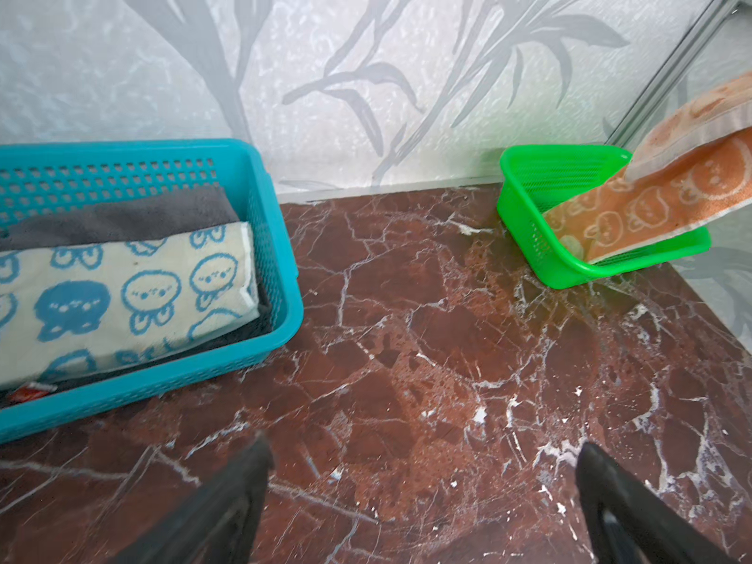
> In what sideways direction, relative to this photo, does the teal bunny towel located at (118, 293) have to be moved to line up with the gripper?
right
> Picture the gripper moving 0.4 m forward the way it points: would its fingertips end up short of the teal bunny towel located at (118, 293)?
no
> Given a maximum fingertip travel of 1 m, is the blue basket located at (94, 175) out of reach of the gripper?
no
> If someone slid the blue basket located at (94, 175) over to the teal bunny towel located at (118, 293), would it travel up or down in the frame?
down
